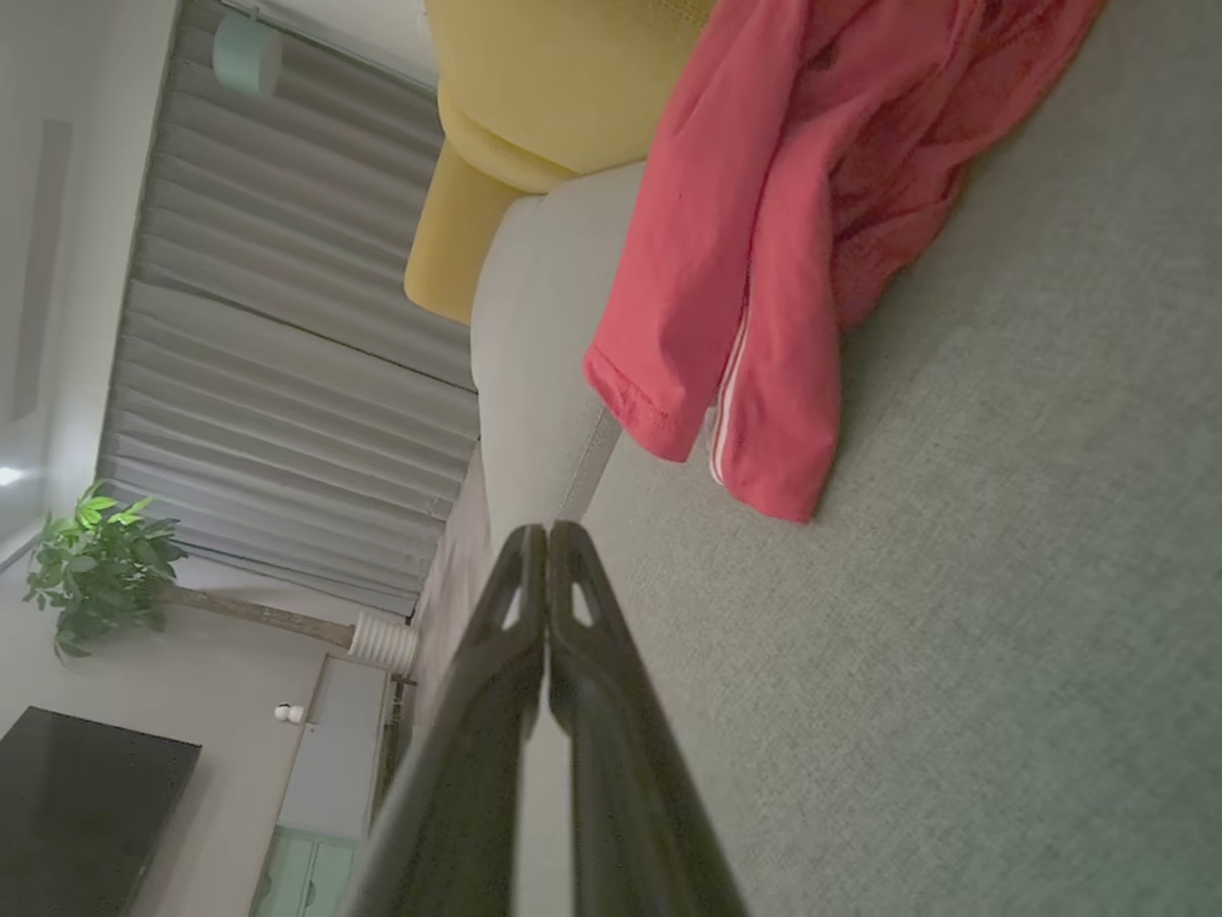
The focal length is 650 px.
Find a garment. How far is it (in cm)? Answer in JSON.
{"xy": [791, 212], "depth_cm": 19.6}
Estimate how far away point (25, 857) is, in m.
2.181
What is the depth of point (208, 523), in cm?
408.9
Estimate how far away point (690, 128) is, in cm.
21.8
